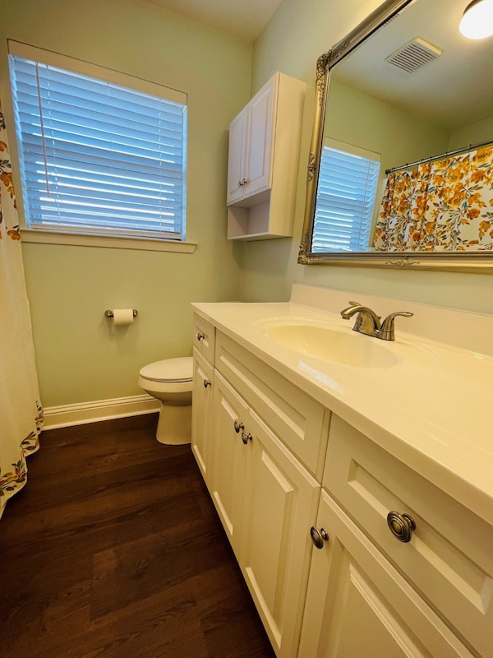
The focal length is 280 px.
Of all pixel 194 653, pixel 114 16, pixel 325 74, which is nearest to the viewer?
pixel 194 653

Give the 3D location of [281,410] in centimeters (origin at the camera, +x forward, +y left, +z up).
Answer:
(67, -8, -19)

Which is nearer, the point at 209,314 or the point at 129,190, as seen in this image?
the point at 209,314

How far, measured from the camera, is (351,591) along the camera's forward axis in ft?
1.59

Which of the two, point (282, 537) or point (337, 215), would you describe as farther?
point (337, 215)

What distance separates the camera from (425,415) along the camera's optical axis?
1.41ft

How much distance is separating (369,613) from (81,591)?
99 centimetres

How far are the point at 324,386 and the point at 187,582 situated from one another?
3.21 feet

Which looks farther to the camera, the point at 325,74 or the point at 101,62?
the point at 101,62

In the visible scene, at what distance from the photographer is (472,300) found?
0.78 meters

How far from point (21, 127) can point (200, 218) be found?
1016 mm

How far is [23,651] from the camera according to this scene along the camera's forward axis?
80cm

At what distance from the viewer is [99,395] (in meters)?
1.89

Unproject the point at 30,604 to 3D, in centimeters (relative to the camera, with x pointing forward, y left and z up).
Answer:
(90, 69, -88)

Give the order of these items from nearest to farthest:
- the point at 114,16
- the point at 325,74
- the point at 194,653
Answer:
the point at 194,653 < the point at 325,74 < the point at 114,16

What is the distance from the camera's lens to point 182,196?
1863 mm

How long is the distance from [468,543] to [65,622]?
3.83 ft

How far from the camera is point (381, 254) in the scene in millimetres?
1007

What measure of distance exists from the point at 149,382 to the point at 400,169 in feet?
4.84

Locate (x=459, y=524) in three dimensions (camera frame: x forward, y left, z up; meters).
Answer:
(0.33, -0.25, -0.23)

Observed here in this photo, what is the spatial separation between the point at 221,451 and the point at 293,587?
1.59 feet

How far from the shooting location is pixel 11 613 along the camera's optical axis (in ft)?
2.87

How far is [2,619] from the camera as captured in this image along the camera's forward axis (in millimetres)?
858
